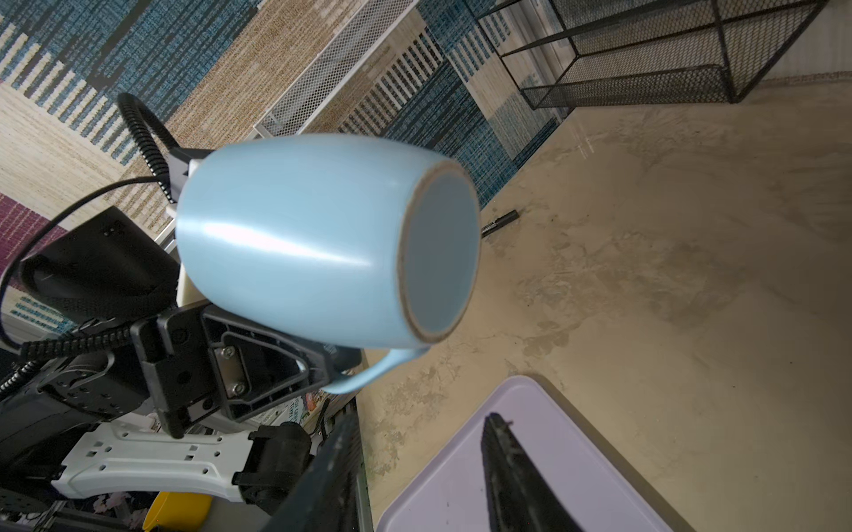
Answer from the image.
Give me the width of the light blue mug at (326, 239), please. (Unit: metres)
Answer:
0.104 metres.
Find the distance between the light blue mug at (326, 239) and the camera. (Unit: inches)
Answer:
3.3 inches.
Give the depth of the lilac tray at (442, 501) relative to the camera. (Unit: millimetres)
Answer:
337 millimetres.
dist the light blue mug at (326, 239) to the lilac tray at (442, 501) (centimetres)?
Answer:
36.4 centimetres.
